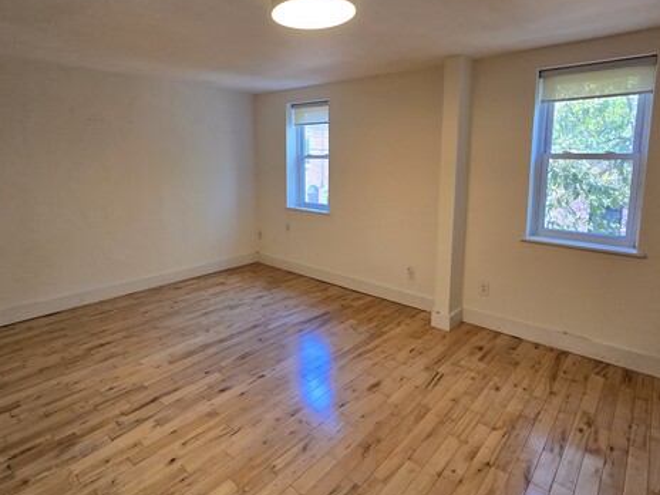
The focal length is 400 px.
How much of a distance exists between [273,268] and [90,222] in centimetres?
221

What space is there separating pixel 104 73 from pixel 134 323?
237 cm

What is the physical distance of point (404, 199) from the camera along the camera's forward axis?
382 centimetres

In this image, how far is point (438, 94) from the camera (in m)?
3.39

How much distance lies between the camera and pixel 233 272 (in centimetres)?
498

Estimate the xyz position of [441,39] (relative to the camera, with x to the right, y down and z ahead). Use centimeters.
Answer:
(74, -139, 255)

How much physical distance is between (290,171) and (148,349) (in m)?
2.66

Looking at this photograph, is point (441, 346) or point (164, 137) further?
point (164, 137)

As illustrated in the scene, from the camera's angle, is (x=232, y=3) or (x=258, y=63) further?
(x=258, y=63)

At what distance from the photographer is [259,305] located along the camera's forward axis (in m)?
3.95

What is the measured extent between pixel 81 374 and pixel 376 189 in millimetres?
2911

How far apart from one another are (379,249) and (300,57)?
2.02 m

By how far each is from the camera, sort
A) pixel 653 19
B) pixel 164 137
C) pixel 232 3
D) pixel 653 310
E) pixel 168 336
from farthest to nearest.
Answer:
1. pixel 164 137
2. pixel 168 336
3. pixel 653 310
4. pixel 653 19
5. pixel 232 3

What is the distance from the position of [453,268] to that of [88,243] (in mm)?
3421

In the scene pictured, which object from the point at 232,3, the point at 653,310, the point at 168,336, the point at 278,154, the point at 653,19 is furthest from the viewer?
the point at 278,154

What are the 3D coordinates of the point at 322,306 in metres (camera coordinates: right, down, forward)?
(-0.09, 0.56, 3.95)

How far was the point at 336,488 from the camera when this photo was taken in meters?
1.89

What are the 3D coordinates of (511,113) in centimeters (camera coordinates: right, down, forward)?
(141, -106, 307)

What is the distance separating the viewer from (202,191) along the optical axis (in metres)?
4.64

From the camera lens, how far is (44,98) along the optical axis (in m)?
3.27

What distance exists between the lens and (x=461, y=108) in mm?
3140

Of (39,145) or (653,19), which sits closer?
(653,19)

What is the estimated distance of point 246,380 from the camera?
2699 millimetres
